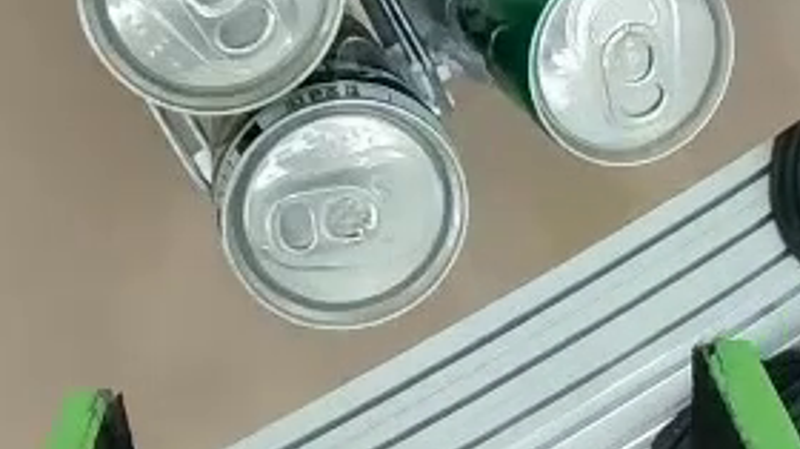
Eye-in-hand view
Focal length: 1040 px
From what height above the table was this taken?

35.0 cm

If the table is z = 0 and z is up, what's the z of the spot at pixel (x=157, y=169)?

0.0 cm

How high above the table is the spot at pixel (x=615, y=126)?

14.2 cm

